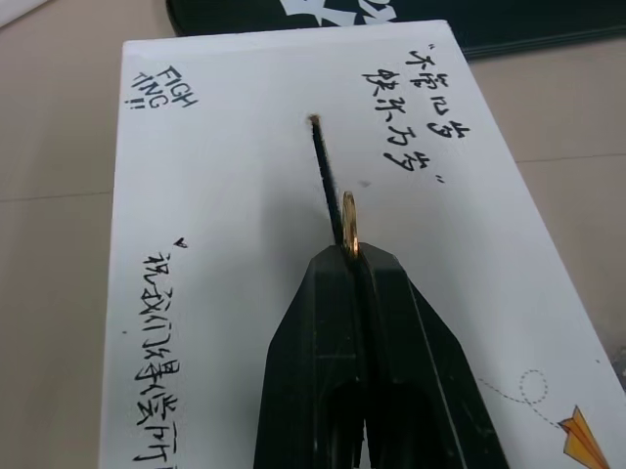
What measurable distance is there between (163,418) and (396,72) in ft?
0.41

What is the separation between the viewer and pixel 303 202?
11.2 centimetres

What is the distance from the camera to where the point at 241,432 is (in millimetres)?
87

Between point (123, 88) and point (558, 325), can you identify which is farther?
point (123, 88)

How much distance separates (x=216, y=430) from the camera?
0.285 ft

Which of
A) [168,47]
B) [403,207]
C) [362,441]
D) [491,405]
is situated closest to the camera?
[362,441]

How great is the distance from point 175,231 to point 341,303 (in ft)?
0.19

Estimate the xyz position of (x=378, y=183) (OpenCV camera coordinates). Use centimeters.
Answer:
(1.9, -1.6, 11.5)

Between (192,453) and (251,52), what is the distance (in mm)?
125

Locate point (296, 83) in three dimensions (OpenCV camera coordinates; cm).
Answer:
(-0.6, -5.2, 13.1)

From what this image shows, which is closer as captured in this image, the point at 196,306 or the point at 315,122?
the point at 196,306

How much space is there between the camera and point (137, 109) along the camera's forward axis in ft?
0.41

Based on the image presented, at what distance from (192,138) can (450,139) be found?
82 mm

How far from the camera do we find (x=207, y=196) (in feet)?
0.37

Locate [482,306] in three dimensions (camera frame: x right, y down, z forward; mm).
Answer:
(44, 18, 100)

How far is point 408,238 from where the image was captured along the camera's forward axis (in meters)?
0.11

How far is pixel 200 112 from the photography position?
125mm

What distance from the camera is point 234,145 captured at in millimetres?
120

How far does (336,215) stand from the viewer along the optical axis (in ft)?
0.36

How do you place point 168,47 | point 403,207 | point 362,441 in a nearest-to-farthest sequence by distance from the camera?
point 362,441
point 403,207
point 168,47

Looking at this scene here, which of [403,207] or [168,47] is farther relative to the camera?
[168,47]

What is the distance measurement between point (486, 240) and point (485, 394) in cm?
4.1

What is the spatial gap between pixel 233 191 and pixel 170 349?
0.152 feet
